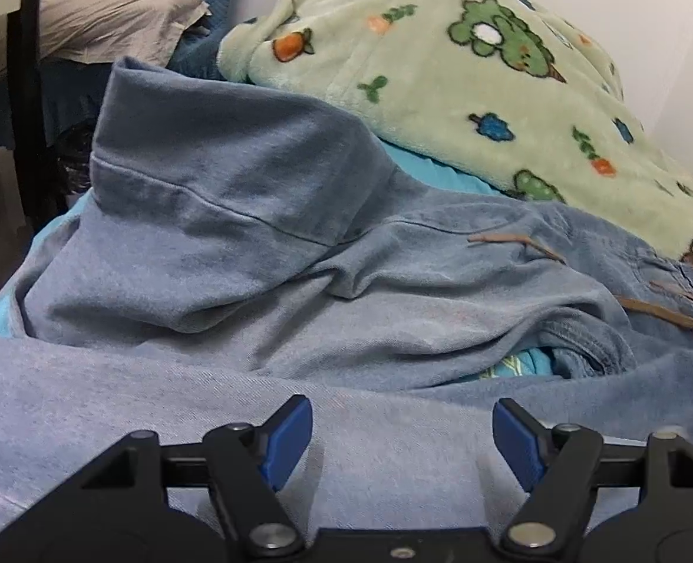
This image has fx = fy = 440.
**Question:** Note to self: check how much farther the surface at (578, 356) is from the camera than the surface at (327, 118). Reply in plain English.
**Answer:** Roughly 1.8 inches.

**Question:** Note to self: check how much farther the surface at (220, 28) is from the camera than the surface at (227, 158). Reply in plain English.
**Answer:** Roughly 28.4 inches.

**Question:** Note to self: check how much farther the surface at (234, 359) is from the camera than the surface at (114, 100). Reply in plain English.
**Answer:** Roughly 2.1 inches.

**Question:** I'd like the distance from the camera to the surface at (246, 363). Reply in plain English.
**Answer:** It's 9.6 inches away.

**Question:** For the log: distance between the surface at (234, 359) and the surface at (227, 158)? Reply in plain English.
**Answer:** Looks like 4.3 inches.

**Question:** Q: distance between the surface at (114, 100) and the surface at (327, 118)? Reply in plain English.
**Answer:** Just about 4.5 inches.

